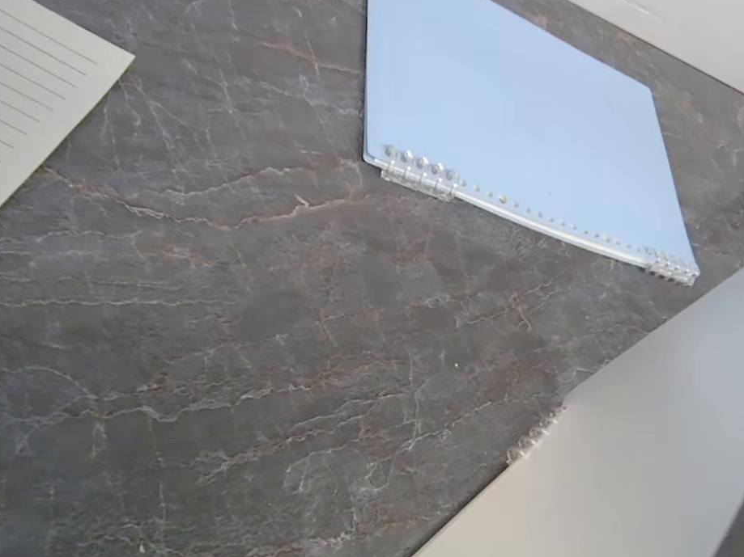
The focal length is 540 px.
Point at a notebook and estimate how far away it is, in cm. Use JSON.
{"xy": [509, 125], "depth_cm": 36.1}
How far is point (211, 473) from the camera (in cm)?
20.3
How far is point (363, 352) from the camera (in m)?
0.252
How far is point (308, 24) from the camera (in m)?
0.310
